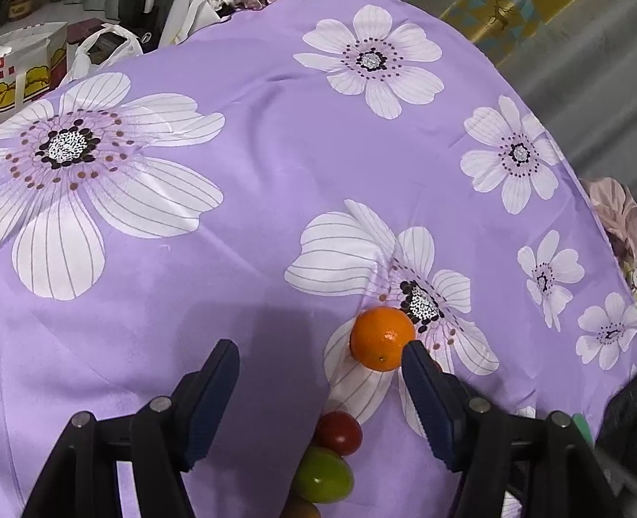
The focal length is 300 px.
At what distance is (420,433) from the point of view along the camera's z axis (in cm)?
19.6

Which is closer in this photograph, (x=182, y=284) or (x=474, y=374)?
(x=182, y=284)

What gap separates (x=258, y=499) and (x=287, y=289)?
12.9 centimetres

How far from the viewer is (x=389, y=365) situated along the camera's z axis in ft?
0.60

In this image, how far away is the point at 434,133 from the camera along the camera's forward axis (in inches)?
18.01

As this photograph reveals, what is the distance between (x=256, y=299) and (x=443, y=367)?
172 millimetres

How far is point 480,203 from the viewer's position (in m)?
0.48

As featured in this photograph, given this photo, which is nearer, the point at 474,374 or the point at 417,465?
the point at 417,465

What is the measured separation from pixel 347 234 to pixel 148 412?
17.5 cm

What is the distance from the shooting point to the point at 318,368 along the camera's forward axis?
0.15m

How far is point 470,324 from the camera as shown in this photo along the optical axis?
274mm

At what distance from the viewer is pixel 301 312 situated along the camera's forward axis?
182mm

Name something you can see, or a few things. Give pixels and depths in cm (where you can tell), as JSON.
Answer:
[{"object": "green fruit", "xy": [323, 474], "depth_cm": 11.8}, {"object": "red tomato", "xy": [339, 433], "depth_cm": 14.4}, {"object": "green bowl", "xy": [581, 424]}, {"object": "orange", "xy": [383, 339], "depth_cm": 17.8}, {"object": "purple flowered cloth", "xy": [275, 170], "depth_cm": 24.4}]

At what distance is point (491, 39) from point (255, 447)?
41.30 inches

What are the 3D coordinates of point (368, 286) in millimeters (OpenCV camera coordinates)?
(35, 19, 207)

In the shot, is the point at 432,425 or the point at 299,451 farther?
the point at 299,451

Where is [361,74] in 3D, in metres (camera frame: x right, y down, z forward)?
(0.071, -0.315, 0.435)

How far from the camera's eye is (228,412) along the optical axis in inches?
5.08
